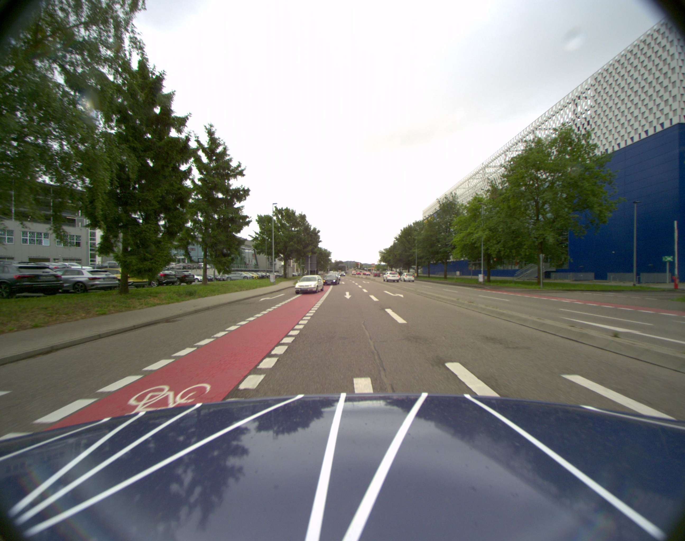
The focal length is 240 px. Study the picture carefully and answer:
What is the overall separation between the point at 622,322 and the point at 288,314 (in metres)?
11.8

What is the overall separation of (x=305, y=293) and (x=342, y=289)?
4.20 meters

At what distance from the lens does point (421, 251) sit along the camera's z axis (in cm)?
5194

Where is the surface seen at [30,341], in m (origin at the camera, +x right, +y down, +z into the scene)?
(-7.72, 1.69, 5.92)

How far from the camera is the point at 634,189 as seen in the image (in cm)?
2926

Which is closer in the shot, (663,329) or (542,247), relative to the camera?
(663,329)

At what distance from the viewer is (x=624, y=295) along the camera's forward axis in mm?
16625

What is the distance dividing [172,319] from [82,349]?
3.14 meters

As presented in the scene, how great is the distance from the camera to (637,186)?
1135 inches

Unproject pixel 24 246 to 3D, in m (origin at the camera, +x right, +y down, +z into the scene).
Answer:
(-71.89, -5.94, 54.08)

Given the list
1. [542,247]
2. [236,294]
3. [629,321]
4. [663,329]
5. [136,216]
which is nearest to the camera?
[663,329]

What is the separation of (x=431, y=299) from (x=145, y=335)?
12.4 m

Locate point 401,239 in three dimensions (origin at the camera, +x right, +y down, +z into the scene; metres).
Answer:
(16.54, -9.61, 69.39)

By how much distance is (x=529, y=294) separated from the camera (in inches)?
757

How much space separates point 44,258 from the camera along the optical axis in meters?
62.9

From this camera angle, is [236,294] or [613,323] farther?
[236,294]

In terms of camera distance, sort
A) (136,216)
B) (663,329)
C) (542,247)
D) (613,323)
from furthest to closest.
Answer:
(542,247) → (136,216) → (613,323) → (663,329)

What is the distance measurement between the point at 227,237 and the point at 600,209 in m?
32.4

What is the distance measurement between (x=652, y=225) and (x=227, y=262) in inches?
1790

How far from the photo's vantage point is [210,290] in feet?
57.3

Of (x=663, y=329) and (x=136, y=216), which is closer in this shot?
(x=663, y=329)

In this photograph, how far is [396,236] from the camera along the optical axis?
259ft

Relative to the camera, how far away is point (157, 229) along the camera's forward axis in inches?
461
